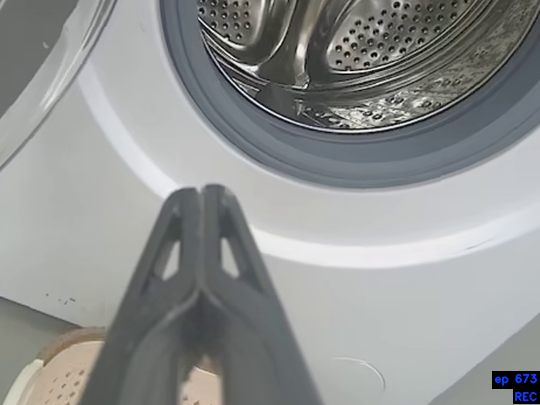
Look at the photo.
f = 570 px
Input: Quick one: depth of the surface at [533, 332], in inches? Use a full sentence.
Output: The estimated depth of the surface at [533, 332] from the camera is 46.1 inches.
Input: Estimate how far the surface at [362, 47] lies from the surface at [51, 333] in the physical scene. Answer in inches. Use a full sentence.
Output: The segment joining the surface at [51, 333] and the surface at [362, 47] has a length of 22.6 inches.
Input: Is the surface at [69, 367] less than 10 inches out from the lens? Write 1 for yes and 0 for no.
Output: 0
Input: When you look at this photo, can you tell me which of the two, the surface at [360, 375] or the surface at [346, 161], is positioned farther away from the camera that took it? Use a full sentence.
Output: As for the surface at [360, 375] and the surface at [346, 161], the farther away is the surface at [360, 375].
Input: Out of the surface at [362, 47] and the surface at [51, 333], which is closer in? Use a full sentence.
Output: Of the surface at [362, 47] and the surface at [51, 333], nearest the camera position is the surface at [51, 333].
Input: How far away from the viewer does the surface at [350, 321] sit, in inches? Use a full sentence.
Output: In camera coordinates, the surface at [350, 321] has a depth of 24.4 inches.
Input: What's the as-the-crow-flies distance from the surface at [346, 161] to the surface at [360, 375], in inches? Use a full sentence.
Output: The actual distance between the surface at [346, 161] and the surface at [360, 375] is close to 10.9 inches.
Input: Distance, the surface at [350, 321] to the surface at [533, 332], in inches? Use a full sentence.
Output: The direct distance between the surface at [350, 321] and the surface at [533, 332] works out to 27.8 inches.
